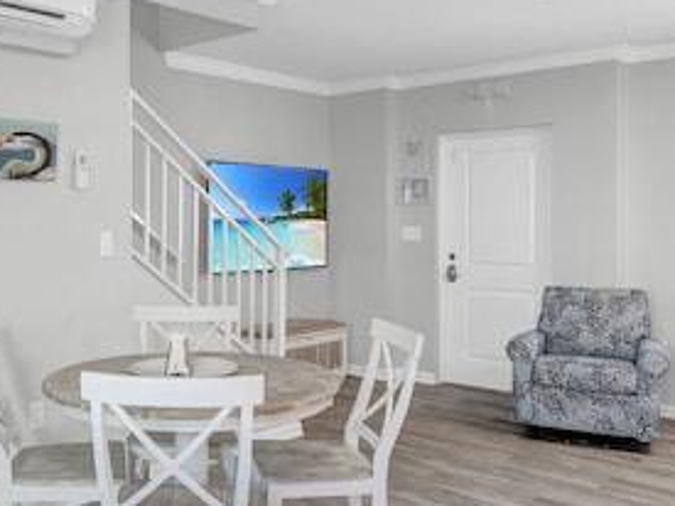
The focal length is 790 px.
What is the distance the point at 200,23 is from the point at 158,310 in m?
2.31

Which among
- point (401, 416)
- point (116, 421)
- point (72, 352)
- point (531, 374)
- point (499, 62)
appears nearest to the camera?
point (116, 421)

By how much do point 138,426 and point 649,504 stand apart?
9.37ft

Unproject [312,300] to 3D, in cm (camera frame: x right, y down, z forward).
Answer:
(-24, 40, 681)

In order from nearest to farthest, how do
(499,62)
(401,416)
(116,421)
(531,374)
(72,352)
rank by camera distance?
(116,421) → (401,416) → (72,352) → (531,374) → (499,62)

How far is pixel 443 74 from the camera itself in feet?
21.5

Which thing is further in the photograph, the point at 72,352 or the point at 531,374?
the point at 531,374

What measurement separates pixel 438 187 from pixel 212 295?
90.7 inches

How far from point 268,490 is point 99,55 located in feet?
7.08

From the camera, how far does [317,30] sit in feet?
16.6

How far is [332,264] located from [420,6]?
2.88 m

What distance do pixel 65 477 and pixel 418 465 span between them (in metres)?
2.39

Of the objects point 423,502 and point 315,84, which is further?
point 315,84

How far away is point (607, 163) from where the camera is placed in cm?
595

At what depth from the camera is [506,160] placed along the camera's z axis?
645 centimetres

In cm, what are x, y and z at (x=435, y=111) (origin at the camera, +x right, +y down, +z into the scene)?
(75, -115, 663)

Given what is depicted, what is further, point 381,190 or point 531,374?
point 381,190

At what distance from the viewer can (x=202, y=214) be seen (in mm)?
5618

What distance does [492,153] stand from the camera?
652cm

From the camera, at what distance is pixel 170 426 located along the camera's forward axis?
231 centimetres

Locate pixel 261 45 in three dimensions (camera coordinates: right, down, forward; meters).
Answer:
(-0.53, -1.43, 5.40)

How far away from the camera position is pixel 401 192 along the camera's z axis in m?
6.80

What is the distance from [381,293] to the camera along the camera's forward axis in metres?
6.79
